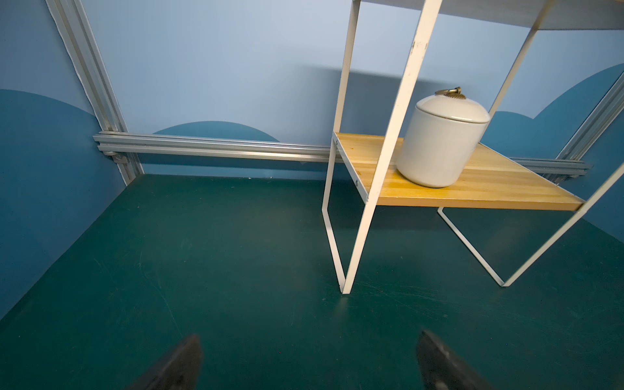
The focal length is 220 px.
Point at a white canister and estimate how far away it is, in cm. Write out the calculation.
Position in the image: (449, 122)
Endpoints: (410, 121), (471, 153)
Apparent size = √((471 − 410)² + (153 − 121)²) = 69 px
True size ≈ 7.1 cm
Depth = focal length × true size ÷ apparent size = 220 × 7.1 ÷ 69 = 22.6 cm
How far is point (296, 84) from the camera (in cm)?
47.1
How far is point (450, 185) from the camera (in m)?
0.27
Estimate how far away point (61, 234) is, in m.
0.36
